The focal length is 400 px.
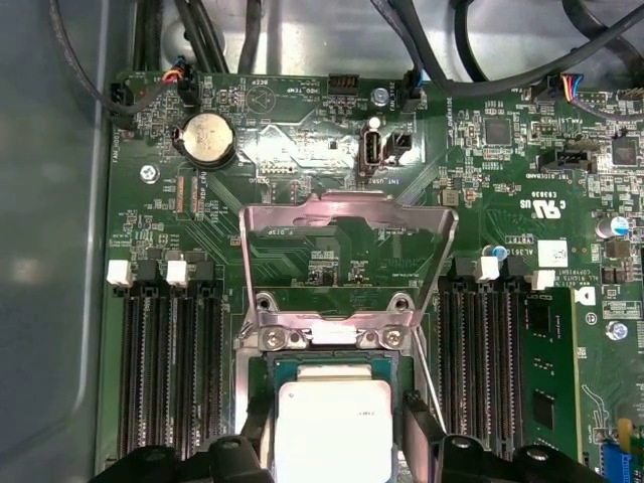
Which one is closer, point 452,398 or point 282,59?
point 452,398

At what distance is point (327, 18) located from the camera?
0.187 meters

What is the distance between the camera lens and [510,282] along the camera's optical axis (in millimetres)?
152

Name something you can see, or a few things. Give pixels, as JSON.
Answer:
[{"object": "bracket", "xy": [347, 207]}]

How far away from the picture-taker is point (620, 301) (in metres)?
0.169

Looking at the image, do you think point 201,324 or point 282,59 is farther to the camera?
point 282,59

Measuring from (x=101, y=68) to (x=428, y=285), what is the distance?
15.6 centimetres

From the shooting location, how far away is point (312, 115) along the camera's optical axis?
0.550 ft

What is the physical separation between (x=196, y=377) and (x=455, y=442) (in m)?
0.096

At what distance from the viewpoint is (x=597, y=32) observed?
0.167 metres

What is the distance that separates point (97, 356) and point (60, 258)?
4.2 centimetres

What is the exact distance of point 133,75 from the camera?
6.45 inches

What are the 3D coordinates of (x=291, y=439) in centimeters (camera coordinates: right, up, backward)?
(-1.0, -7.0, -14.4)

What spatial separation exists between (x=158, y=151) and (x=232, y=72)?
5.4 cm

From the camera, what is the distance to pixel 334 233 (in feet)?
0.538

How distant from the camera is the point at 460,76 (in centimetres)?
18.7

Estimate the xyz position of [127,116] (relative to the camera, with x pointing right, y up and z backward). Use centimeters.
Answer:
(-7.5, 5.1, -15.5)

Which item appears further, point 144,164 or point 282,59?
point 282,59
